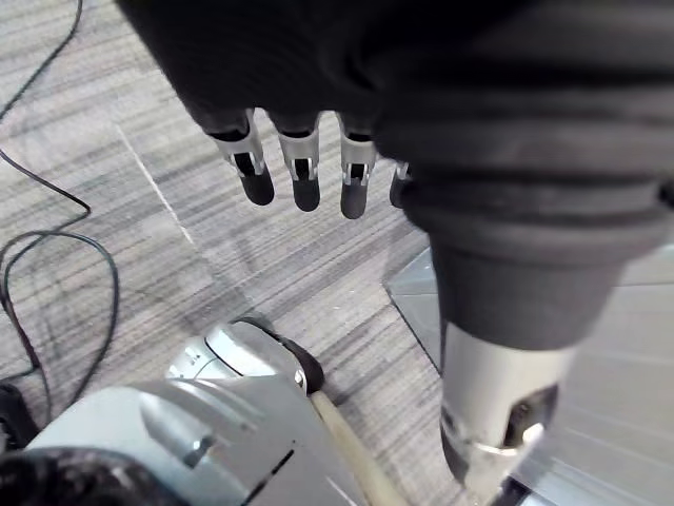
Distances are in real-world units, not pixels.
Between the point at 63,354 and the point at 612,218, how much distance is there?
2.144ft

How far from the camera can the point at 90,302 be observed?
50.3 cm

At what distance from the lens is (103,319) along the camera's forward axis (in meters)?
0.504

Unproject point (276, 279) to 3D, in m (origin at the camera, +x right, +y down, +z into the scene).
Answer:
(-0.127, 0.032, 0.593)

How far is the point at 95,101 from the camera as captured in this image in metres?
0.551

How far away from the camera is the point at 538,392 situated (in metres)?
0.106

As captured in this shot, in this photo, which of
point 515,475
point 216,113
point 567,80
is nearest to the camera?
point 567,80

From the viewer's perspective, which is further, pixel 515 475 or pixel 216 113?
pixel 515 475

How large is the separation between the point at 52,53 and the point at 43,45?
0.020 metres

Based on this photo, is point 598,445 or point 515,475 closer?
point 598,445

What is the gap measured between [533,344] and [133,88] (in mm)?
729

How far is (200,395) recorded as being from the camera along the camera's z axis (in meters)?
0.159

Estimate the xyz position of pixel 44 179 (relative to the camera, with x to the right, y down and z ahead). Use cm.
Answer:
(-48.2, -13.4, 51.1)

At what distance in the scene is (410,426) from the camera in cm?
63.8

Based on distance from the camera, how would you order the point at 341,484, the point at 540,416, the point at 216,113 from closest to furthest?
the point at 216,113
the point at 540,416
the point at 341,484

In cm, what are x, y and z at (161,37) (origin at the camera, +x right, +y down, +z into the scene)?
(-3.0, -3.7, 5.2)

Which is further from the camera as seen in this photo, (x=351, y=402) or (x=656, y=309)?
(x=351, y=402)

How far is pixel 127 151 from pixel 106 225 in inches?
5.32

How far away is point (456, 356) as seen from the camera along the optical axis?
0.109m

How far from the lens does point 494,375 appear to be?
103 mm

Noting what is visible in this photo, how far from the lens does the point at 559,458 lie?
44.7 centimetres

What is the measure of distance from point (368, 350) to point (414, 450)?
8.67 inches

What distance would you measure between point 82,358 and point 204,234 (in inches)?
10.31
